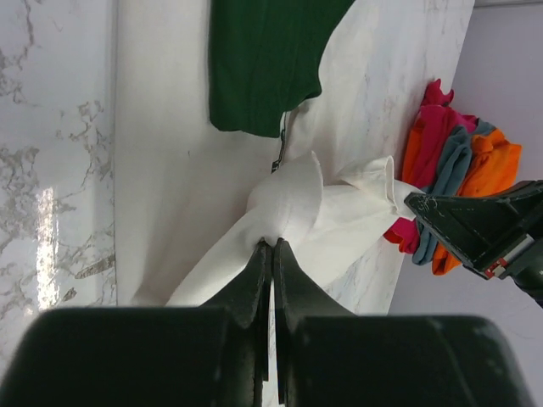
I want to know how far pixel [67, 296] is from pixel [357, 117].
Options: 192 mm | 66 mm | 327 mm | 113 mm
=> 327 mm
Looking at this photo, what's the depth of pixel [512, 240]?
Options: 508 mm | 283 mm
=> 283 mm
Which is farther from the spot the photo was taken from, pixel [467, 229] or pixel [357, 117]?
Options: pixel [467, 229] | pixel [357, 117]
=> pixel [357, 117]
